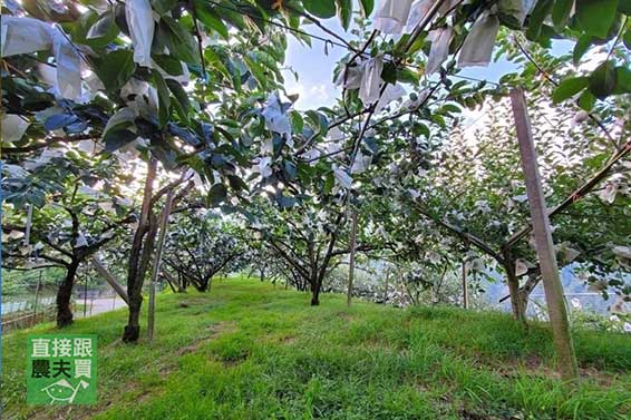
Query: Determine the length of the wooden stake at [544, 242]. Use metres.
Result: around 2.32 meters
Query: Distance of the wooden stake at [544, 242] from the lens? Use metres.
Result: 2.90 meters, roughly.
